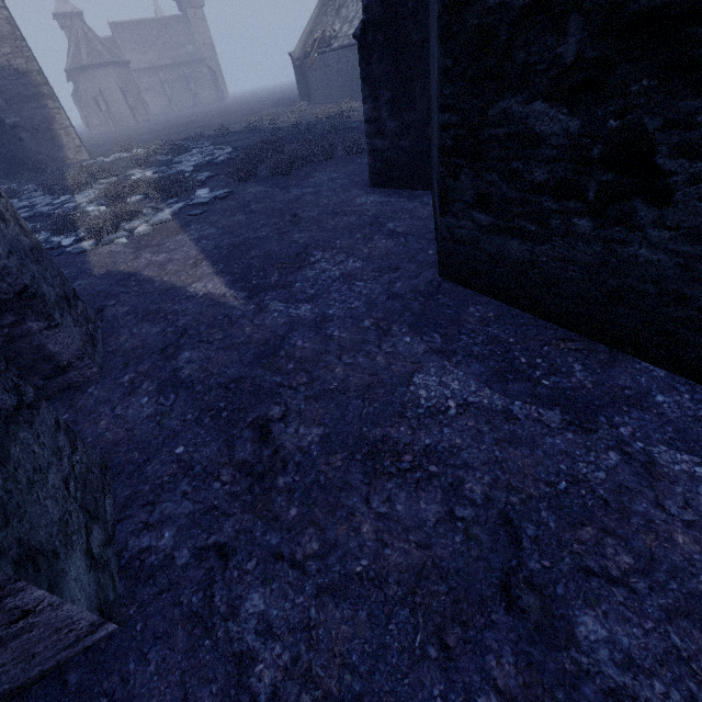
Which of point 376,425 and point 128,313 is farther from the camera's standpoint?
point 128,313

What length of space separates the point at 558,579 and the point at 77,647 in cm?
214

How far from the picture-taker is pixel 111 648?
5.21 feet

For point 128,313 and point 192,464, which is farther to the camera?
point 128,313

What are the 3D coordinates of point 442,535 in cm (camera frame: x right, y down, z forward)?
(45, 91, 174)

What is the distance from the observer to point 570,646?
1357 millimetres

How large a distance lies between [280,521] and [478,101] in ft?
9.97

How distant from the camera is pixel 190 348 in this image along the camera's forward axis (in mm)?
3387

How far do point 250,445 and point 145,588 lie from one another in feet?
2.92

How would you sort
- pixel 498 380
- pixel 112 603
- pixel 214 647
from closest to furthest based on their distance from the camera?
pixel 214 647 → pixel 112 603 → pixel 498 380

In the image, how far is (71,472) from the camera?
1.91 meters

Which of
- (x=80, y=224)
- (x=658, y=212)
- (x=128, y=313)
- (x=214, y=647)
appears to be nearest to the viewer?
(x=214, y=647)

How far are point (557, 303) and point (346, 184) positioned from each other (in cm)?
563

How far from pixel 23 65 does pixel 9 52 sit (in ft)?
2.00

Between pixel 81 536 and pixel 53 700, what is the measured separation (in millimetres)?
613

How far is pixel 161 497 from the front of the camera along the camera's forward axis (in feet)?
7.07

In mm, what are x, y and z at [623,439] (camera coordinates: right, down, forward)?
(1536, 498, 1979)

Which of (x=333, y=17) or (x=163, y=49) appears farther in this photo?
(x=163, y=49)

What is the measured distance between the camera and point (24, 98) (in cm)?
1847

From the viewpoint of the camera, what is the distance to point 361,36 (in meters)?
5.30

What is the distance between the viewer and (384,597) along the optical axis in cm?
158

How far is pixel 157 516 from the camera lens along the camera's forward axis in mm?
2062

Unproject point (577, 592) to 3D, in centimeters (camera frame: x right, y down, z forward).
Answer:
(96, 102, 148)
